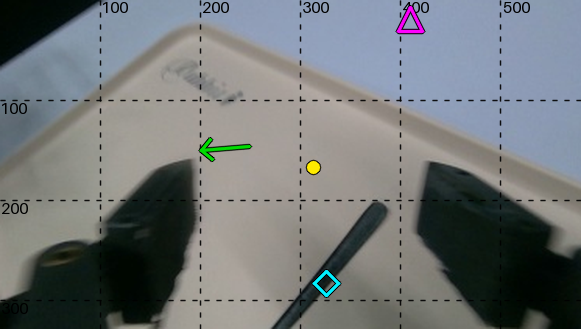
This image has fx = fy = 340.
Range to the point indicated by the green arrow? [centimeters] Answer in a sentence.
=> Along the camera's viewing axis, the point indicated by the green arrow is 24.5 centimeters out.
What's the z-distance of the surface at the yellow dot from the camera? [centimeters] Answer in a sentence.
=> The surface at the yellow dot has a depth from the camera of 21.2 centimeters.
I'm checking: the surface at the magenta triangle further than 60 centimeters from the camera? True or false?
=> false
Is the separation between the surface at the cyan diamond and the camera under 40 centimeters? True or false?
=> true
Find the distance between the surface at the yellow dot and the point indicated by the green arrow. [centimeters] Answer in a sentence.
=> From the surface at the yellow dot to the point indicated by the green arrow it is 8.7 centimeters.
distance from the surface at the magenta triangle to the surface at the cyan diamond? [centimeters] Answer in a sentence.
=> From the surface at the magenta triangle to the surface at the cyan diamond it is 21.5 centimeters.
